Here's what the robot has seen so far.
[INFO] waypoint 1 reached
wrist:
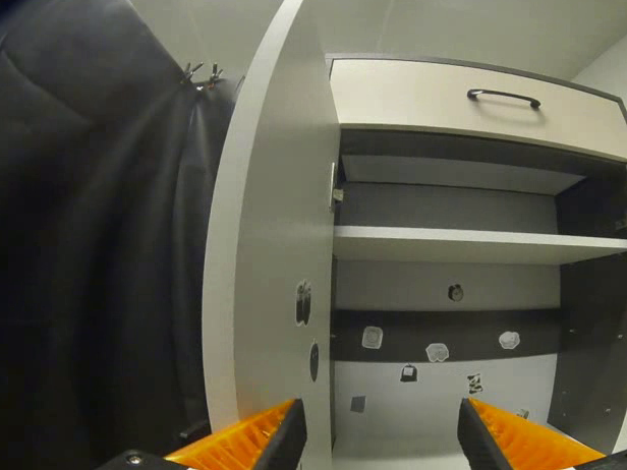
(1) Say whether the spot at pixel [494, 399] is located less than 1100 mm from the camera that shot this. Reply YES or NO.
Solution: YES
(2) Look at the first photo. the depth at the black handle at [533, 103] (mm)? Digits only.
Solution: 357
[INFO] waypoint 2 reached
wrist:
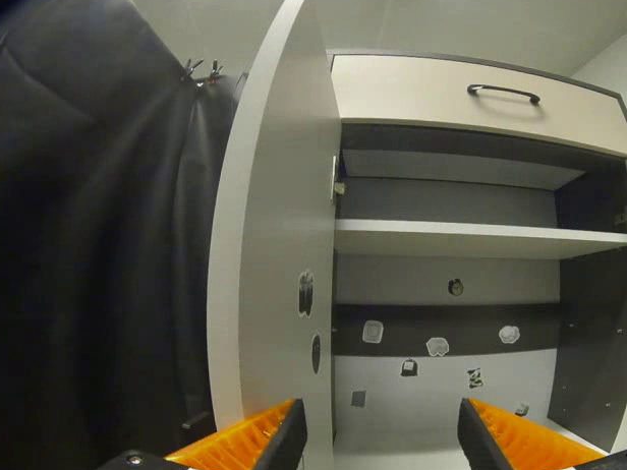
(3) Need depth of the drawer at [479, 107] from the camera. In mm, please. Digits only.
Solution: 381
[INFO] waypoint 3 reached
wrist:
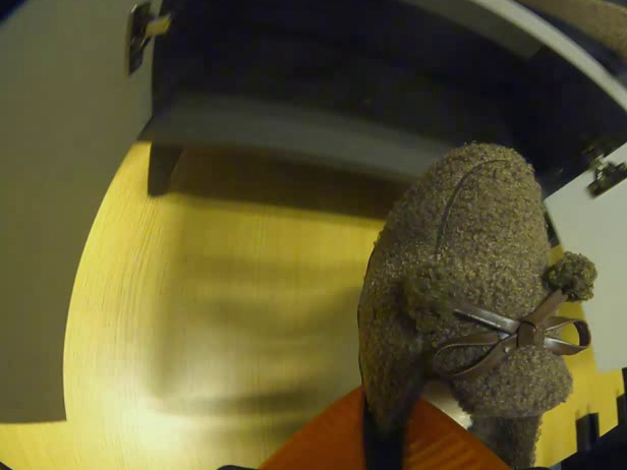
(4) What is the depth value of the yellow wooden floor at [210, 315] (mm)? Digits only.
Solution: 292
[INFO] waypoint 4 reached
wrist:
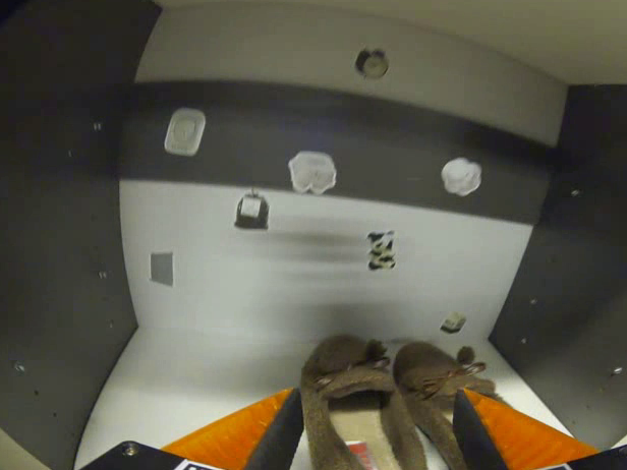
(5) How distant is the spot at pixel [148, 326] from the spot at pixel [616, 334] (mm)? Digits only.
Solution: 528
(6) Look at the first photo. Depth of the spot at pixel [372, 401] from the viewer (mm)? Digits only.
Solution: 563
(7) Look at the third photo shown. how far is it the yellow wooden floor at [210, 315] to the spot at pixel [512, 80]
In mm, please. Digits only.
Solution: 569
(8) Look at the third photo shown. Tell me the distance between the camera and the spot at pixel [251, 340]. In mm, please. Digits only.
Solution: 290
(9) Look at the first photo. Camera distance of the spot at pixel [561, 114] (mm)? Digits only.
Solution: 355
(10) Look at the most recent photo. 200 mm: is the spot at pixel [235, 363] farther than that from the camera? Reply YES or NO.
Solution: YES
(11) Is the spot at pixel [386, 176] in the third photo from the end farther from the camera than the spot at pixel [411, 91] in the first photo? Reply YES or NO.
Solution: YES
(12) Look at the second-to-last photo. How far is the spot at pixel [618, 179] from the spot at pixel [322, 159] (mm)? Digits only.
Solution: 334
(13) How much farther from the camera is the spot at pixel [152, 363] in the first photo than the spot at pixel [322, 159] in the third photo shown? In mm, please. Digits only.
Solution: 328
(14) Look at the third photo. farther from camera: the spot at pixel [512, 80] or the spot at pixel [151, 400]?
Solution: spot at pixel [512, 80]
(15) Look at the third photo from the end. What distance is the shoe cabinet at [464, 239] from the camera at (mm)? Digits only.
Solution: 396
